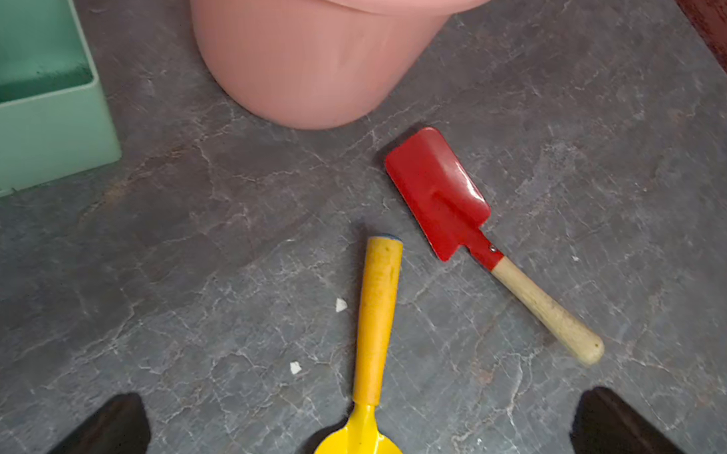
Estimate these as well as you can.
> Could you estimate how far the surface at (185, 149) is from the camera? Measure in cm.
Roughly 32.1 cm.
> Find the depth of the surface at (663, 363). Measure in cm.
Roughly 40.3 cm.
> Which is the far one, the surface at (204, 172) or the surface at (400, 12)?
The surface at (204, 172).
